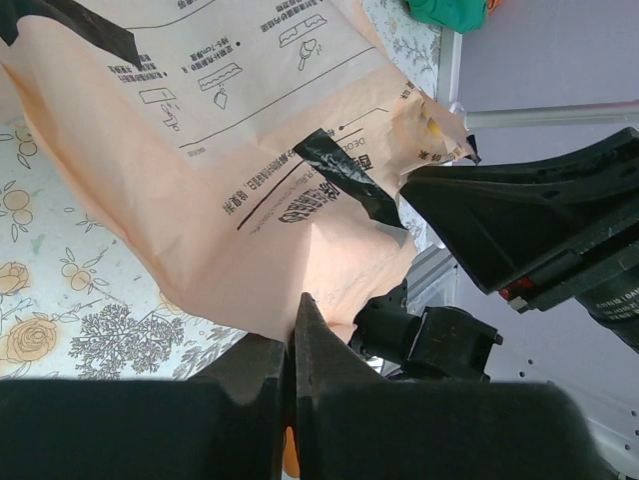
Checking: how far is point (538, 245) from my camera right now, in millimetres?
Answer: About 230 mm from the camera.
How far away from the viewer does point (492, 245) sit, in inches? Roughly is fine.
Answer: Approximately 10 in.
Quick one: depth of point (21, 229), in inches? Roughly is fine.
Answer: Close to 9 in.
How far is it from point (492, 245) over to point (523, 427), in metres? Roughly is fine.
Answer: 0.23 m or so.
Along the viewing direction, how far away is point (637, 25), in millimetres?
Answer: It's roughly 557 mm from the lens.
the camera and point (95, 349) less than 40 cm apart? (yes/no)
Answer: yes
